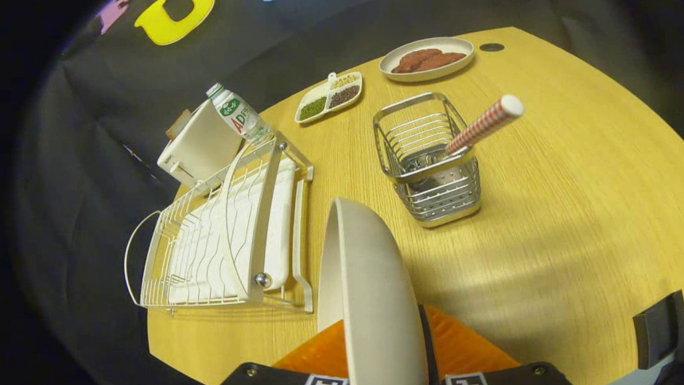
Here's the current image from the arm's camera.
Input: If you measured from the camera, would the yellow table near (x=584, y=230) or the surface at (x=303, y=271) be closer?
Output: The yellow table near (x=584, y=230) is closer.
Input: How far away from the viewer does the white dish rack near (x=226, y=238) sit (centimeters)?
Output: The white dish rack near (x=226, y=238) sits about 21 cm away.
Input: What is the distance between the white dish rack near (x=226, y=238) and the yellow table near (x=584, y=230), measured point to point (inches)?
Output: ~12 in
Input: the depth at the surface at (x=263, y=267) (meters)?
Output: Around 0.23 m.
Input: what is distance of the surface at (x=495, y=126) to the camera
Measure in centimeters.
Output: About 11 cm from the camera.
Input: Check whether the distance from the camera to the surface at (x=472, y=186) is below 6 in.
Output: no
